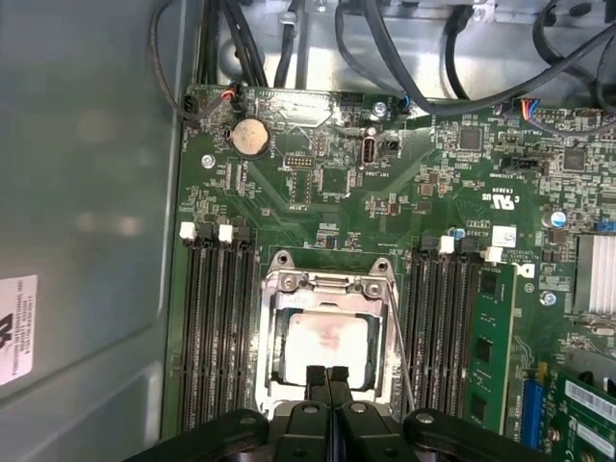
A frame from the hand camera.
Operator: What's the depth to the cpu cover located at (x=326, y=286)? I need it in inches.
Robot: roughly 8.2 in
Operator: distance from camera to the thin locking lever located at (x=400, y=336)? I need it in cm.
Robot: roughly 20.9 cm
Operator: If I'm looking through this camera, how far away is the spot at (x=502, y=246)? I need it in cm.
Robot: roughly 21.1 cm
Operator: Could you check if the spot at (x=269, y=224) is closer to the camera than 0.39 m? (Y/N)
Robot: Y
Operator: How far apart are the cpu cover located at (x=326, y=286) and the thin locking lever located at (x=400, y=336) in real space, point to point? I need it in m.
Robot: roughly 0.049 m
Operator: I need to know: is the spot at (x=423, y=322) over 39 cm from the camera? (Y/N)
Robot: N
